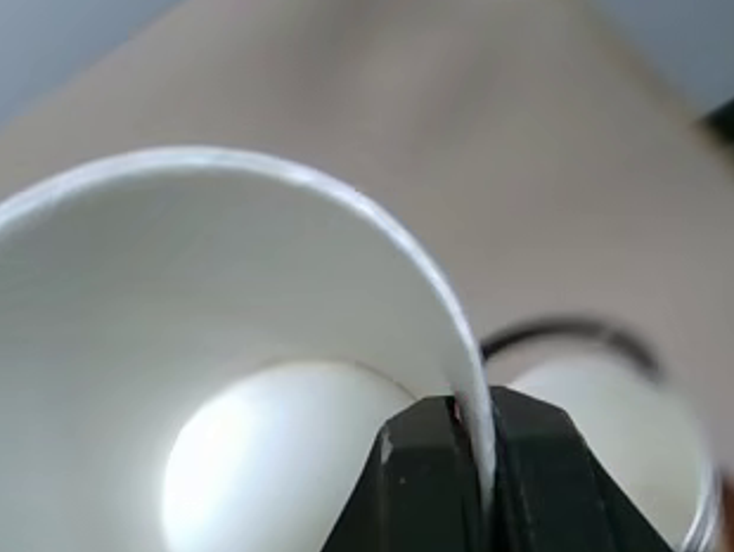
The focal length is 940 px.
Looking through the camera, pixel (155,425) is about 0.139 meters away.
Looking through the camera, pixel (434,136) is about 0.467 meters away.
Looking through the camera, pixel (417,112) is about 0.479 meters away.
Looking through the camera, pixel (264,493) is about 0.139 meters away.
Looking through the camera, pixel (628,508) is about 0.072 meters away.
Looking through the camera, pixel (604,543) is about 0.068 meters away.
